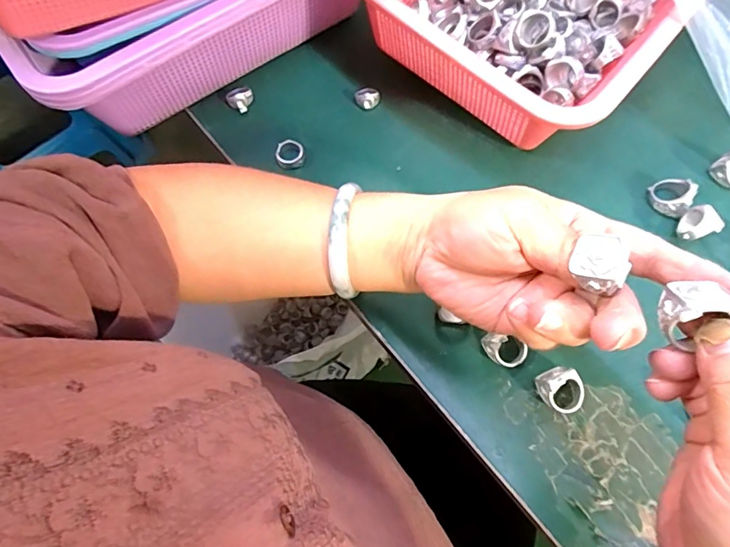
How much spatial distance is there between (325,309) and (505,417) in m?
0.721

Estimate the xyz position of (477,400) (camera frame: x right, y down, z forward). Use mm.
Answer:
(73, 82, 306)

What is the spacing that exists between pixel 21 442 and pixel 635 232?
0.865 ft

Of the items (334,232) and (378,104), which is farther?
(378,104)

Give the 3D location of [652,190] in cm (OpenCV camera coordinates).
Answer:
(21.7, -6.3, 35.7)

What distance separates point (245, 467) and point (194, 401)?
4.0cm

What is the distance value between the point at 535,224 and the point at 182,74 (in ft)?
0.944

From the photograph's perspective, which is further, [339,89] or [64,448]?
[339,89]

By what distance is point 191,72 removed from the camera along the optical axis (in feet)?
1.183

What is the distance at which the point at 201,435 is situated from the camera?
21.6 cm

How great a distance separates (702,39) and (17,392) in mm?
440

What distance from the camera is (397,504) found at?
0.345m

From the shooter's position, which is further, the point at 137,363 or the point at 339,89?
the point at 339,89

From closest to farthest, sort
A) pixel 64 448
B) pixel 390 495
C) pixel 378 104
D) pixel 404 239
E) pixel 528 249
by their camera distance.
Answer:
pixel 64 448 < pixel 528 249 < pixel 404 239 < pixel 390 495 < pixel 378 104

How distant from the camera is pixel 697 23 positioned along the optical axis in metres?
0.325

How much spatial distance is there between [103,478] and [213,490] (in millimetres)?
44

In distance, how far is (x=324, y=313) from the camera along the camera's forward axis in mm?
998

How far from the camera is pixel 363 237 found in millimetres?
256

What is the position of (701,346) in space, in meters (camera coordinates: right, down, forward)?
(0.133, 0.029, 0.186)

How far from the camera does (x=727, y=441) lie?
16.6cm

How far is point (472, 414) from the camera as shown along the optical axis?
303mm

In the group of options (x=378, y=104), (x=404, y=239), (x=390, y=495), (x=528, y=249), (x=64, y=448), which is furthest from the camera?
(x=378, y=104)

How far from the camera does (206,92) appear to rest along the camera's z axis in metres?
0.401
